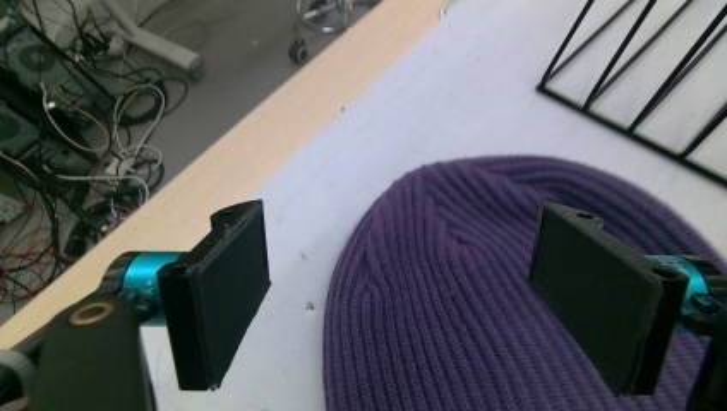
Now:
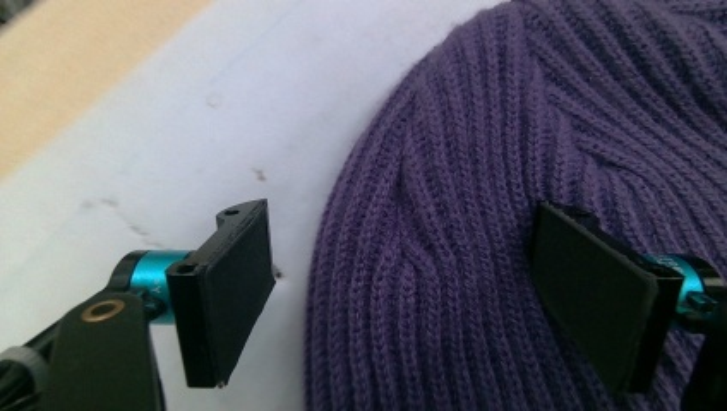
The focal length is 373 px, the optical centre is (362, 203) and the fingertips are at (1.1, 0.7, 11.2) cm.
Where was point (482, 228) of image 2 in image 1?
[402, 274]
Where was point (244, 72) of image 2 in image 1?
[295, 203]
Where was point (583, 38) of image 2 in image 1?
[451, 184]
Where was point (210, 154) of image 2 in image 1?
[278, 247]
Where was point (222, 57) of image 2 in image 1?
[284, 196]
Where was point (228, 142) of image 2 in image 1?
[287, 240]
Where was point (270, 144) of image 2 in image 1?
[308, 240]
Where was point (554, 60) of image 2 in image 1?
[439, 195]
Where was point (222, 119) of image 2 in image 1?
[284, 228]
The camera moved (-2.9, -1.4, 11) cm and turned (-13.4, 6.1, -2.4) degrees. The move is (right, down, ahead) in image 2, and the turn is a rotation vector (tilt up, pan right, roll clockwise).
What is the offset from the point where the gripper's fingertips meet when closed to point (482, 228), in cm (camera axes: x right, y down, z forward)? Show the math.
In image 1: (402, 274)
Lens distortion: small
With the camera's turn undone = (402, 274) rotated by (13.4, -6.1, 2.4) degrees = (361, 186)
Disparity in x = 361 - 482 = -121 px
Pixels from centre = 361 - 362 = -1 px
Depth = (focal length * move right - pixels from centre * move ahead) / disparity = (373 * (-2.9) - (-1) * 11) / (-121) = (-1081.7 - (-11)) / (-121) = -1070.7 / (-121) = 8.8 cm
Right of the camera = (x - centre x) * depth / focal length = (482 - 362) * 8.8 / 373 = 2.8 cm
Down from the camera = (y - centre y) * depth / focal length = (228 - 203) * 8.8 / 373 = 0.6 cm
From the fingertips = (right, down, depth) - fingertips = (2.8, 0.6, 8.8) - (1.1, 0.7, 11.2) = (1.7, -0.1, -2.4) cm
Between the fingers? yes
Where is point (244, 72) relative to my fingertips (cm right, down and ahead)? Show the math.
In image 1: (295, 203)
Lens distortion: small
With the camera's turn undone = (295, 203) rotated by (13.4, -6.1, 2.4) degrees = (252, 109)
Disparity in y = 109 - 72 = 37 px
Pixels from centre = 109 - 203 = -94 px
Depth = (focal length * move down - pixels from centre * move ahead) / disparity = (373 * (-1.4) - (-94) * 11) / 37 = (-522.2 - (-1034)) / 37 = 511.8 / 37 = 13.8 cm
Right of the camera = (x - centre x) * depth / focal length = (244 - 362) * 13.8 / 373 = -4.4 cm
Down from the camera = (y - centre y) * depth / focal length = (72 - 203) * 13.8 / 373 = -4.8 cm
From the fingertips = (right, down, depth) - fingertips = (-4.4, -4.8, 13.8) - (1.1, 0.7, 11.2) = (-5.5, -5.5, 2.6) cm
Between the fingers? no
